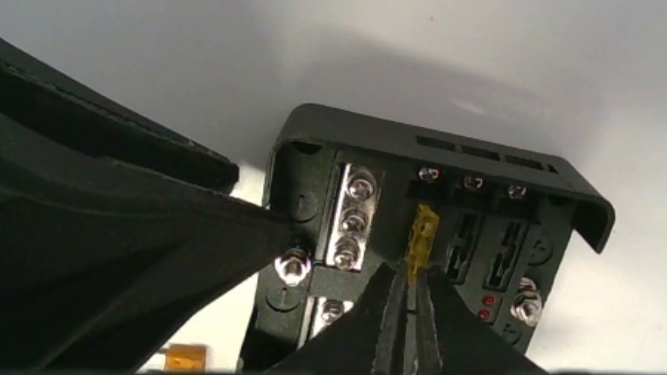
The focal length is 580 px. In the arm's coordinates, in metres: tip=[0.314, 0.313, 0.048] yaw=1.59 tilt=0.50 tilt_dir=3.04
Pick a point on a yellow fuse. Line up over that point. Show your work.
Yellow fuse: pixel (425, 220)
Where the gripper would land: (398, 258)
Offset right in the image ~ 0.007 m
Offset up in the image ~ 0.012 m
Image right, in the arm's axes = (cos(yaw), sin(yaw)) = (cos(1.59), sin(1.59)) = (-0.019, 1.000)
Image up, in the arm's axes = (-sin(yaw), cos(yaw)) = (-1.000, -0.019)
Move = offset right * image right + offset up * image up = 0.007 * (-0.019, 1.000) + 0.012 * (-1.000, -0.019) = (-0.012, 0.007) m
Target = tip + move = (0.314, 0.313) + (-0.012, 0.007) = (0.302, 0.320) m
Length of the move = sqrt((-0.012)**2 + 0.007**2) = 0.014 m
Lined up before the move (within 0.02 m)? 0.014 < 0.02, so yes
